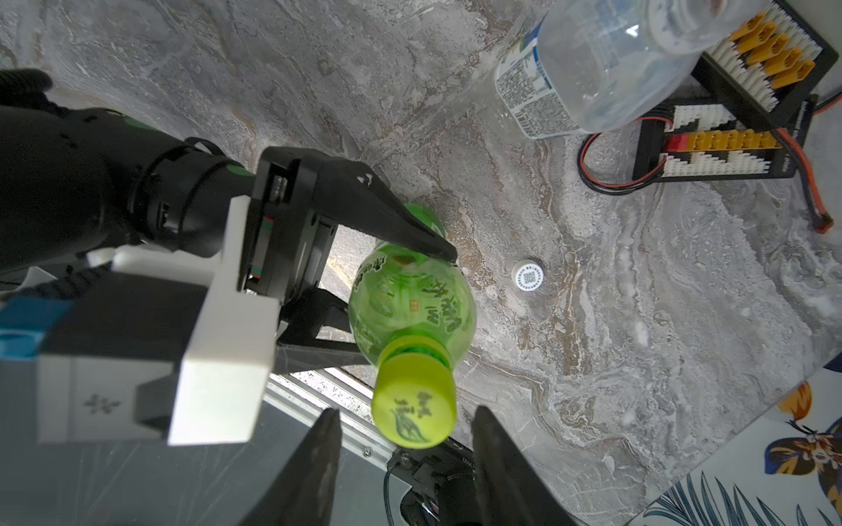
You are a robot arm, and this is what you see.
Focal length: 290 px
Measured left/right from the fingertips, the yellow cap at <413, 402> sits 1 mm right.
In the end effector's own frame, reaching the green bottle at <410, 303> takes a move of 0 mm right, 14 mm up and 43 mm forward.
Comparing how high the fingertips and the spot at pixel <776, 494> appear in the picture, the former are higher.
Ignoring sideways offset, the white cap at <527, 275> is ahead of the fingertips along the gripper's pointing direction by 210 mm.
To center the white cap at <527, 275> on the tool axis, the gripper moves 125 mm right and 67 mm down.
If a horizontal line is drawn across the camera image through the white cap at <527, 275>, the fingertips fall below it.
